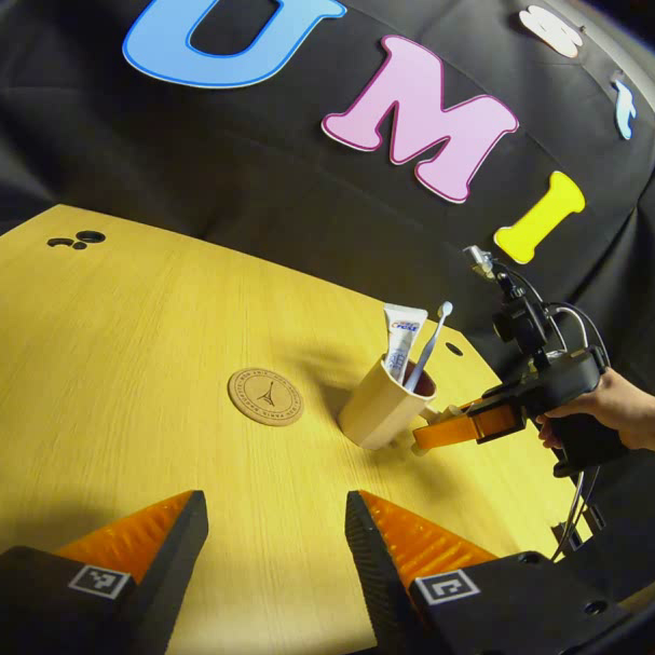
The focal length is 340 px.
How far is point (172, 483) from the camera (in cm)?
24.6
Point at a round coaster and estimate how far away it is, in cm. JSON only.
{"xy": [263, 394], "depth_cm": 37.7}
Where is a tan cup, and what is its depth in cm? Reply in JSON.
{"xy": [383, 405], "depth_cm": 34.9}
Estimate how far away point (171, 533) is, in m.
0.102
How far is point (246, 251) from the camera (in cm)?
68.3
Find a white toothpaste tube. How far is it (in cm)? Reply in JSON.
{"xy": [401, 316], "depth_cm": 35.6}
